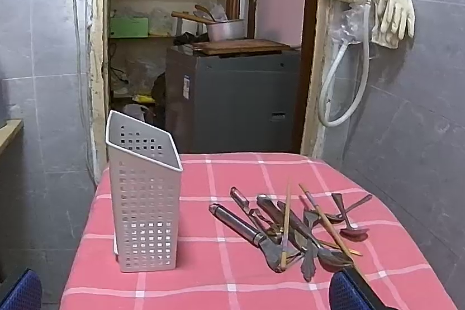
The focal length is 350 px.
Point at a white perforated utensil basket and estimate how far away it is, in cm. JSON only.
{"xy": [143, 159], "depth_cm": 33.7}
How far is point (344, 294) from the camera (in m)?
0.096
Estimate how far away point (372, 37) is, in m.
0.826
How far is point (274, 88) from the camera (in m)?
1.438
